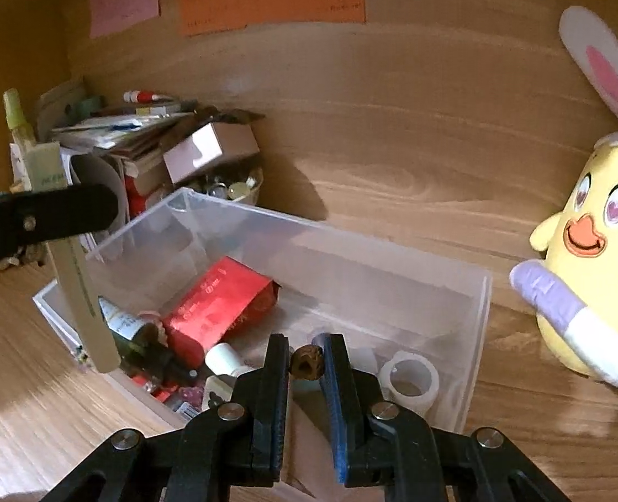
> Please tell me the depth of pixel x=276, y=480 as seen from the camera.
A: 12.7cm
B: 6.4cm
B: 6.4cm
> What's the z-distance of the dark bottle at x=131, y=331 from the camera?
A: 39.6cm
B: 19.5cm
C: 27.7cm
D: 13.6cm
B: 19.5cm
> Is pixel x=191, y=410 in excess of 10cm from the lens?
A: Yes
B: No
A: Yes
> Camera distance of pixel x=315, y=138?
A: 22.4cm
B: 33.3cm
B: 33.3cm
> Work out how much farther pixel x=106, y=93 lies from the camera than pixel x=407, y=93 does.
A: 39.5cm
B: 22.2cm
C: 7.0cm
D: 12.5cm
D: 12.5cm
> Work out how far the red box at x=219, y=310 is from pixel x=191, y=410.
A: 4.2cm
B: 7.8cm
B: 7.8cm
> Under 12cm from the camera, the red box at x=219, y=310?
A: Yes
B: No
B: No
